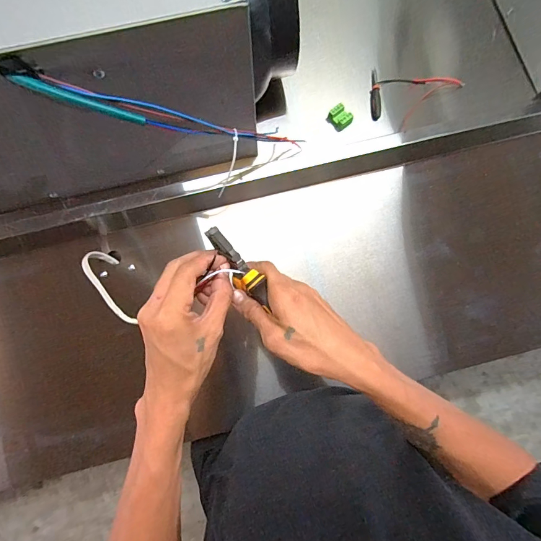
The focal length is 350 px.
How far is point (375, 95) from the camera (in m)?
0.479
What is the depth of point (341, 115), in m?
0.462
